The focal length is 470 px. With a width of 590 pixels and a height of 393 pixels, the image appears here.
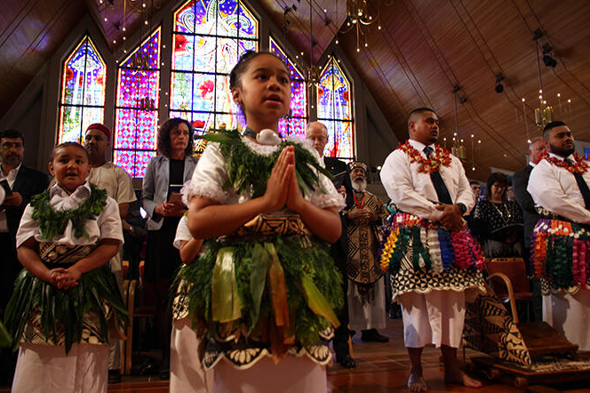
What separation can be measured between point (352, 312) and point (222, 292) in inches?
139

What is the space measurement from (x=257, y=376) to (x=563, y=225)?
112 inches

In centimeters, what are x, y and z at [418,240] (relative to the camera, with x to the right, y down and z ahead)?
(72, 25, 274)

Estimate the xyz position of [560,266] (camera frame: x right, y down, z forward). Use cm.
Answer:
(179, 47, 316)

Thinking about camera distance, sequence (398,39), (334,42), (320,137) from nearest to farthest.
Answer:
(320,137) → (398,39) → (334,42)

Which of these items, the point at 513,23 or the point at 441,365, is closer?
the point at 441,365

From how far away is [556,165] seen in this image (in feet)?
11.1

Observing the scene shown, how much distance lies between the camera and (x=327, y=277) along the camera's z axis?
1185 mm

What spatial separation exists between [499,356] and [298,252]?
7.17 ft

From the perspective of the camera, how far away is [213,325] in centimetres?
116

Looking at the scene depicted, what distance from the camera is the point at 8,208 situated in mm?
3164

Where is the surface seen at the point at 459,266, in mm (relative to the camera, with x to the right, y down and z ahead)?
(938, 396, 2678)

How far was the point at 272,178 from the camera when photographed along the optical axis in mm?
1154

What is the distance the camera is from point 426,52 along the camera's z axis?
10728 mm

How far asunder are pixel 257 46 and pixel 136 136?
4119 mm

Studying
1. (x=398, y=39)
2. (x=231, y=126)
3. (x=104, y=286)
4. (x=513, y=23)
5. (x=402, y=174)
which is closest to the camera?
(x=231, y=126)

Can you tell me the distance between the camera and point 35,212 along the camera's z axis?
2138 millimetres

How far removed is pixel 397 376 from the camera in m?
3.03

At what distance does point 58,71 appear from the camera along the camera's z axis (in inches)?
460

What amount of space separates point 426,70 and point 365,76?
2677 mm

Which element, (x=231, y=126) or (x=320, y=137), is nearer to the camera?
(x=231, y=126)

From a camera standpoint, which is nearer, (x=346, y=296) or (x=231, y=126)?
(x=231, y=126)

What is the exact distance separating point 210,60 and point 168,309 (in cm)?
1157
